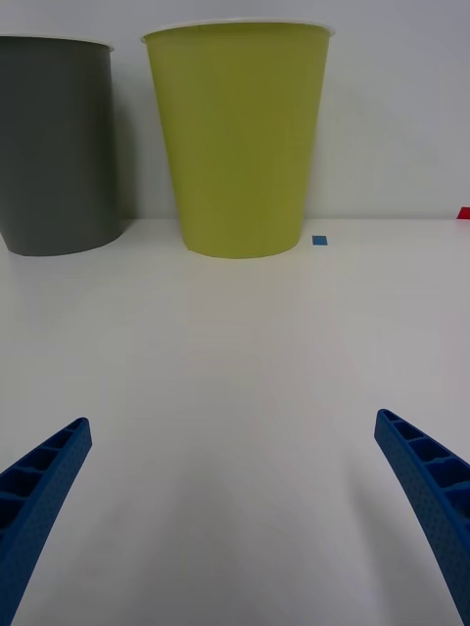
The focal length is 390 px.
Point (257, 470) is 0 inches above the work surface.
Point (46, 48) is 9 inches above the work surface.
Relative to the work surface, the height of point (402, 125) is 5 inches.
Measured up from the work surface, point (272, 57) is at 8 inches.
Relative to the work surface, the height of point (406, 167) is 3 inches.
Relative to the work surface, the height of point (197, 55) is 8 inches.
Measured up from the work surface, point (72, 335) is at 0 inches.
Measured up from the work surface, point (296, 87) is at 7 inches.
